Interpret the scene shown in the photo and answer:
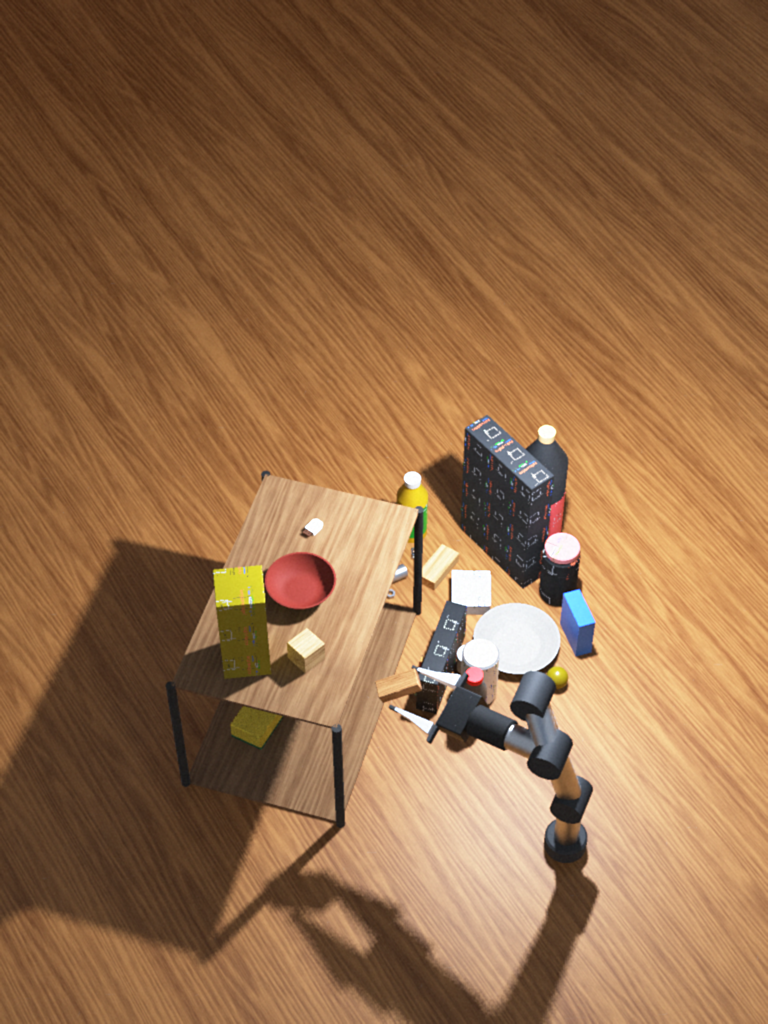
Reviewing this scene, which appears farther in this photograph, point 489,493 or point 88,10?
point 88,10

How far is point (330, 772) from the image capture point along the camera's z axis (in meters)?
3.287

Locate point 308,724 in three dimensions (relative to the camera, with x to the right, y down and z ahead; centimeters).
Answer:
(-13.3, 37.6, 334.9)

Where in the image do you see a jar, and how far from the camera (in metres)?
(559,568), 3.426 metres

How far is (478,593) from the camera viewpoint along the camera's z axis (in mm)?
3503

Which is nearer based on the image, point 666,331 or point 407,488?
point 407,488

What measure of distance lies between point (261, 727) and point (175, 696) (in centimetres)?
27.6

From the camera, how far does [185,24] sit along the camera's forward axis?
4647mm

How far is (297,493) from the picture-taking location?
3304 mm

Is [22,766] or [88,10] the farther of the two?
[88,10]

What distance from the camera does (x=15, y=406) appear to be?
3.843 metres

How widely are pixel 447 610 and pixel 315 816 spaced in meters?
0.444

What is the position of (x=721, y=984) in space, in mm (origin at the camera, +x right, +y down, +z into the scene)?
(542, 758, 3040)

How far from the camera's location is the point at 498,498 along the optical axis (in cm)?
344.2

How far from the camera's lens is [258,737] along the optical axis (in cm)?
328.8

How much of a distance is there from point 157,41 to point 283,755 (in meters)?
2.069

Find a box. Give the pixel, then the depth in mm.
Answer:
(505,500), 3423 mm

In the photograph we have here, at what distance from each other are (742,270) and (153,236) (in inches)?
50.60

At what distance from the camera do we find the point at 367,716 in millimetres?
3360
